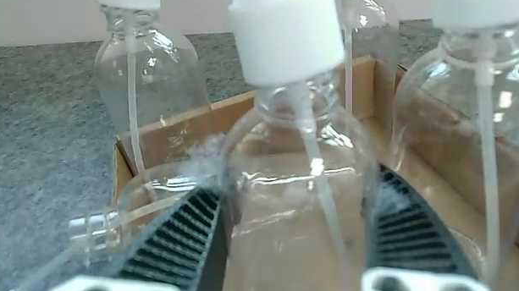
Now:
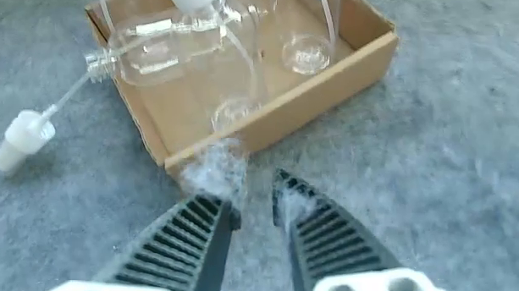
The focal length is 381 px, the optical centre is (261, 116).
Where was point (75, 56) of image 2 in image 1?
[95, 197]
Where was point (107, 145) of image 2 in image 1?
out of view
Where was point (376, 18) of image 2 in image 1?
out of view
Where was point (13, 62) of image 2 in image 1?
[20, 192]
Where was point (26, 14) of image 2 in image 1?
[63, 134]
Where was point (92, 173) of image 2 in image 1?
out of view
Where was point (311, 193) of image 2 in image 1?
on the gripper
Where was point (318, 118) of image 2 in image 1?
out of view
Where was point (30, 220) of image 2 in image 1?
out of view
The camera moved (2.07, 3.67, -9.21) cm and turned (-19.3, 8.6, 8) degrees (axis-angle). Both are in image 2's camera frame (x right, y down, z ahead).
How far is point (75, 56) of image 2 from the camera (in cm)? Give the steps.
In image 1: (95, 197)
Lens distortion: small
Without the rotation = (95, 197) rotated by (19.3, -8.6, -8) degrees = (32, 96)
Parallax in x = 32 - 75 = -43 px
Pixels from centre = 32 - 261 = -229 px
Depth = (focal length * move right - pixels from centre * move ahead) / parallax = (381 * 2.07 - (-229) * (-9.21)) / (-43) = (788.67 - 2109.09) / (-43) = -1320.42 / (-43) = 30.7 cm
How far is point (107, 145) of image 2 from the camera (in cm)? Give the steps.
In image 1: out of view, so can't triangulate
Depth by eye ~ 25.5 cm
